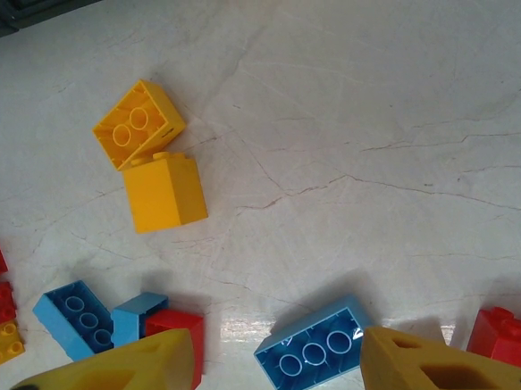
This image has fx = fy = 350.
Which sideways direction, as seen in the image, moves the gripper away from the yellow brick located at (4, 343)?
right
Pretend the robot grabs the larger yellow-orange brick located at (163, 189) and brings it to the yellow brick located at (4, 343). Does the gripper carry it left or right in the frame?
left
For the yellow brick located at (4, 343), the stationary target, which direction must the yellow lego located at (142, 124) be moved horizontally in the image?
left
